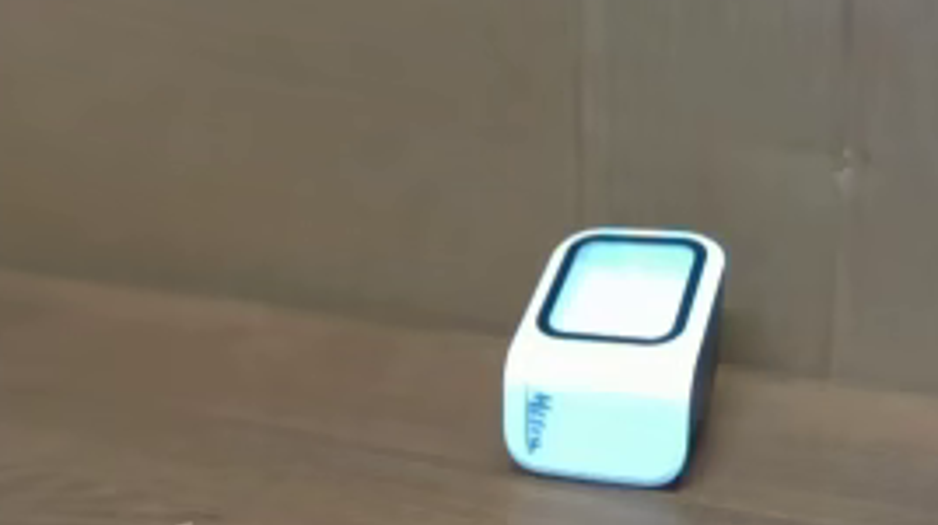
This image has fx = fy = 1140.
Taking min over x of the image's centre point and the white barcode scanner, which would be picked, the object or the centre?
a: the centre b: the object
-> a
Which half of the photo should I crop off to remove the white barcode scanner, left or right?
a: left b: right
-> b
